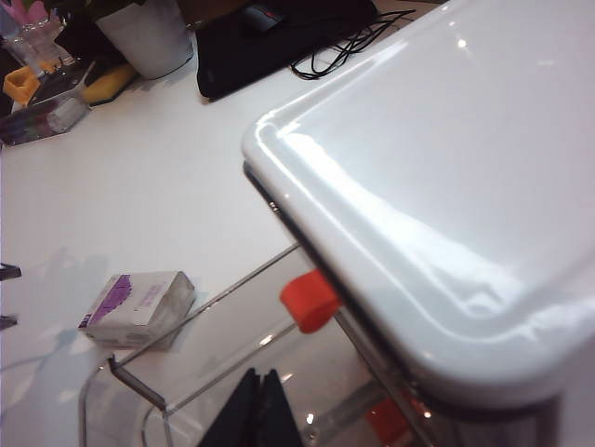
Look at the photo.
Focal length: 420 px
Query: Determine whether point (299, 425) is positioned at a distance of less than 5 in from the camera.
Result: no
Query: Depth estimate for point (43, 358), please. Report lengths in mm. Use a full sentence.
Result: From where the picture was taken, point (43, 358) is about 359 mm away.
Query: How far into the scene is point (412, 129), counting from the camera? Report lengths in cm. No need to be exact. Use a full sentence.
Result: From where the picture was taken, point (412, 129) is about 12 cm away.
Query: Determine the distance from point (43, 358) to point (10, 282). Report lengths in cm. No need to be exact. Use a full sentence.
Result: Between point (43, 358) and point (10, 282), the distance is 16 cm.
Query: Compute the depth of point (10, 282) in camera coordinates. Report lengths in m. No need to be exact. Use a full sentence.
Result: In this image, the depth of point (10, 282) is roughly 0.47 m.
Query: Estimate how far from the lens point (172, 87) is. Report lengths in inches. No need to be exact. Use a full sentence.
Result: From where the picture was taken, point (172, 87) is about 30 in away.
